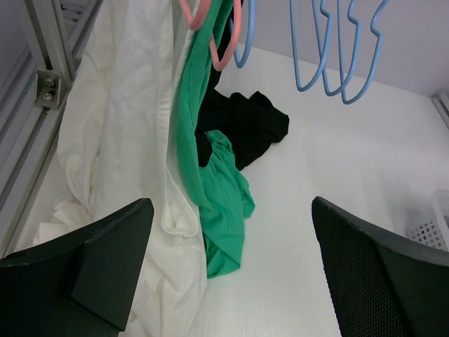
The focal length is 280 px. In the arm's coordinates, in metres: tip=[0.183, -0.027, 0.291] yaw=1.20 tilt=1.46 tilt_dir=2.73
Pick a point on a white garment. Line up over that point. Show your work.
White garment: at (120, 155)
Going straight down, the gripper lands at: (173, 284)
Error right in the picture ≈ -0.075 m
Error up in the picture ≈ 0.076 m
Picture right, in the arm's axes = (cos(yaw), sin(yaw)) = (cos(1.20), sin(1.20)) = (0.362, 0.932)
Picture up, in the arm's axes = (-sin(yaw), cos(yaw)) = (-0.932, 0.362)
Move = error right × picture right + error up × picture up = -0.075 × (0.362, 0.932) + 0.076 × (-0.932, 0.362) = (-0.098, -0.042) m
Goal = tip + move = (0.183, -0.027) + (-0.098, -0.042) = (0.085, -0.069) m
Length of the move = √((-0.098)² + (-0.042)²) = 0.107 m
Already lined up (within 0.02 m)? 0.107 ≥ 0.02, so no
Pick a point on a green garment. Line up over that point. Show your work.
Green garment: at (221, 203)
Going straight down, the gripper lands at: (173, 284)
Error right in the picture ≈ 0.053 m
Error up in the picture ≈ 0.109 m
Picture right, in the arm's axes = (cos(yaw), sin(yaw)) = (cos(1.20), sin(1.20)) = (0.362, 0.932)
Picture up, in the arm's axes = (-sin(yaw), cos(yaw)) = (-0.932, 0.362)
Move = error right × picture right + error up × picture up = 0.053 × (0.362, 0.932) + 0.109 × (-0.932, 0.362) = (-0.082, 0.089) m
Goal = tip + move = (0.183, -0.027) + (-0.082, 0.089) = (0.101, 0.062) m
Length of the move = √((-0.082)² + 0.089²) = 0.121 m
Already lined up (within 0.02 m)? 0.121 ≥ 0.02, so no
